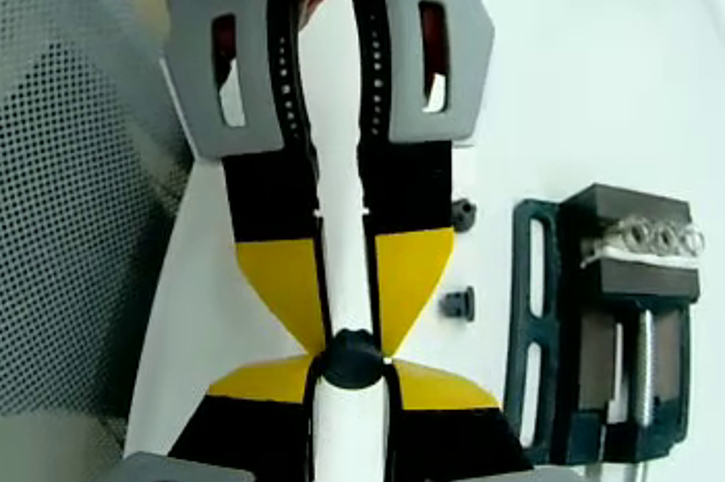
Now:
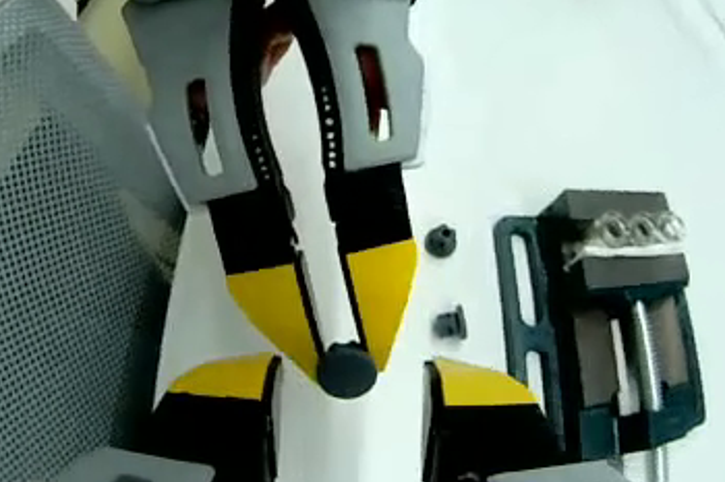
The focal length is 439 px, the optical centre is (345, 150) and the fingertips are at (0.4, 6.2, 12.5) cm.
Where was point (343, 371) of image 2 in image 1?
[349, 361]
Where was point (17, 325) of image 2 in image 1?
[11, 259]
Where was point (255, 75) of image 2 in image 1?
[293, 17]
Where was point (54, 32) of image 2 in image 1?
out of view
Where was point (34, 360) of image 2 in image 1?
[25, 295]
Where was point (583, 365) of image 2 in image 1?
[583, 366]
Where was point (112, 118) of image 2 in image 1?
[126, 48]
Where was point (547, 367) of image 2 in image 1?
[547, 362]
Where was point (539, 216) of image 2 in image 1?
[562, 203]
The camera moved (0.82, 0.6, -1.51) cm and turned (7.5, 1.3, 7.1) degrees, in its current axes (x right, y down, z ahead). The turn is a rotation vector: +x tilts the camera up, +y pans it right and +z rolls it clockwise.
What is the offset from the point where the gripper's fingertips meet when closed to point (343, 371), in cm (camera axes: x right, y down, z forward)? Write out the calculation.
In image 1: (349, 361)
Lens distortion: noticeable, but triangulation still works here
With the camera's turn undone = (349, 361) rotated by (-7.5, -1.3, -7.1) degrees = (371, 435)
Shift in y = 435 − 371 = 64 px
Pixels from centre = 435 − 150 = 285 px
Depth = (focal length × move down − pixels from centre × move ahead) / shift = (439 × 0.6 − 285 × (-1.51)) / 64 = (263.4 − (-430.35)) / 64 = 693.75 / 64 = 10.8 cm
Right of the camera ≈ -0.1 cm
Down from the camera ≈ 6.0 cm
Offset = (right, down, depth) − fingertips = (-0.1, 6.0, 10.8) − (0.4, 6.2, 12.5) = (-0.5, -0.2, -1.7) cm
Would closing now pinch that exact spot? yes
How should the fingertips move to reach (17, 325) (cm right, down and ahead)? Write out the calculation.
In image 1: (11, 259)
Lens distortion: too large to triangulate
Depth by eye ≈ 15.5 cm
Right of the camera ≈ -15.8 cm
Down from the camera ≈ 8.4 cm
Offset = (right, down, depth) − fingertips = (-15.8, 8.4, 15.5) − (0.4, 6.2, 12.5) = (-16.2, 2.2, 3.0) cm
Would closing now pinch that exact spot? no
